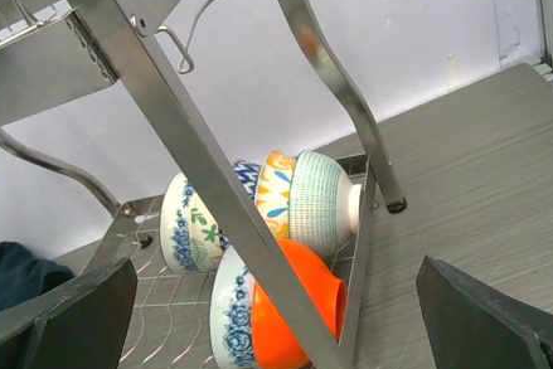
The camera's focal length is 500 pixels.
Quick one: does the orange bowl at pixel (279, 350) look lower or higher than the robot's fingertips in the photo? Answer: lower
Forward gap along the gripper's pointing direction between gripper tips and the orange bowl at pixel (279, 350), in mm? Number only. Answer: 76
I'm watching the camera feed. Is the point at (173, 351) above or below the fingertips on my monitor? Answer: below
